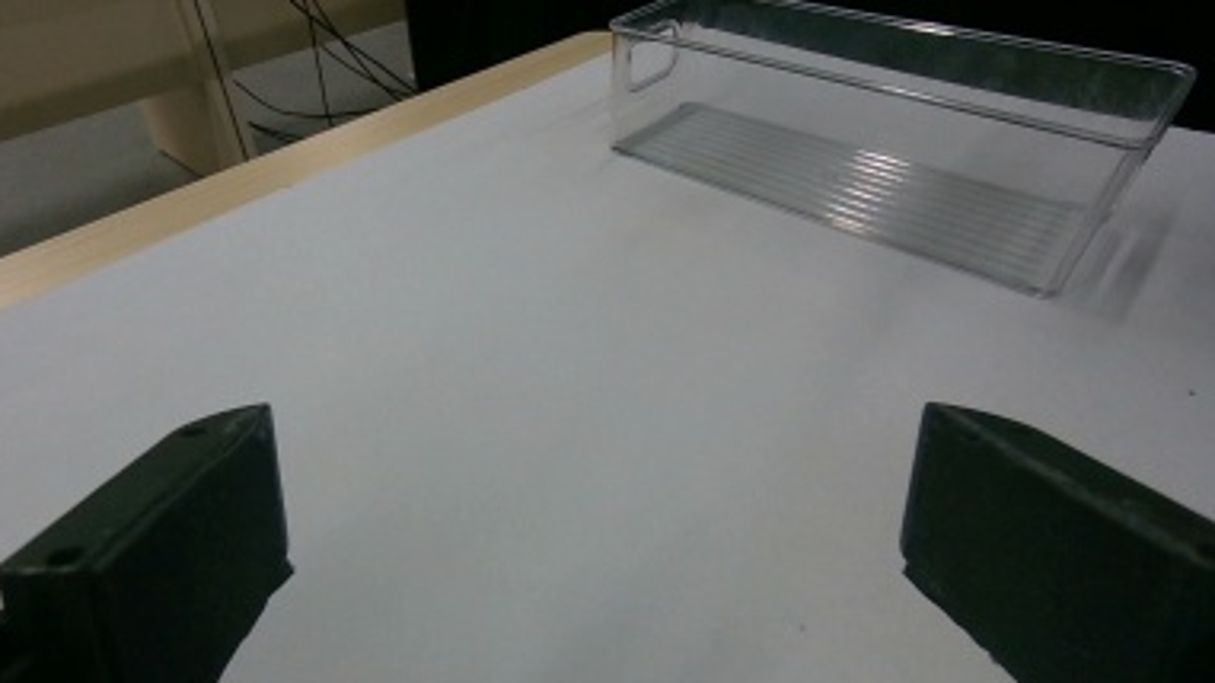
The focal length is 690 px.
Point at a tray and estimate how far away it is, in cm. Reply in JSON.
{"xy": [920, 43], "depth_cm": 36.2}
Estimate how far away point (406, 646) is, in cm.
20.1
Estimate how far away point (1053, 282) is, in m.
0.313
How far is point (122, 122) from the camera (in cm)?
215.2
